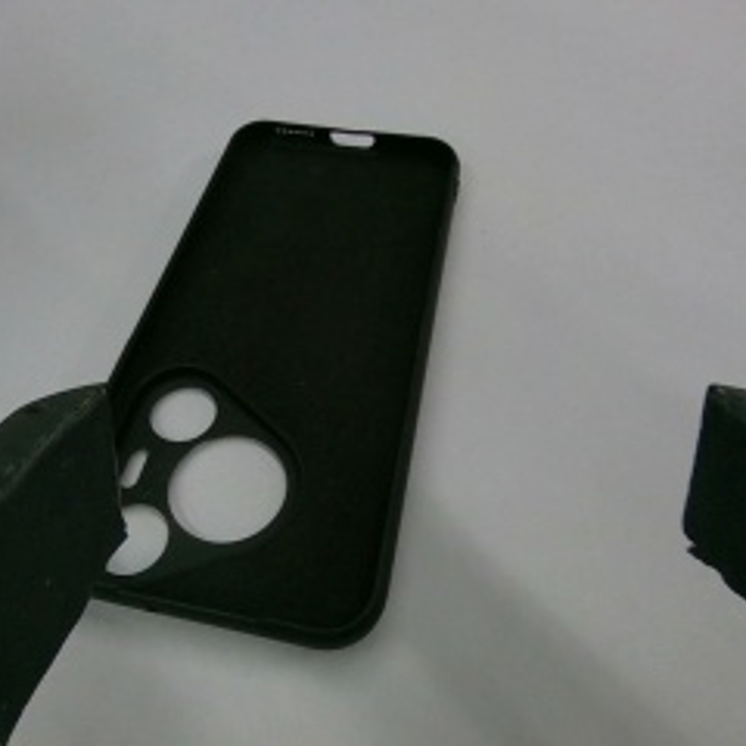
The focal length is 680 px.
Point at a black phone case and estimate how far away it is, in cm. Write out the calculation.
Position in the image: (290, 312)
Endpoints: (125, 349), (419, 400)
Size in pixels = √((419 - 125)² + (400 - 349)²) = 298 px
Real size ≈ 8.2 cm
Distance = focal length · real size / size in pixels = 680 · 8.2 / 298 = 18.7 cm
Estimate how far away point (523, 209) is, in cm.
21.7
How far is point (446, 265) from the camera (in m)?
0.20
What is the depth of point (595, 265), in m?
0.20
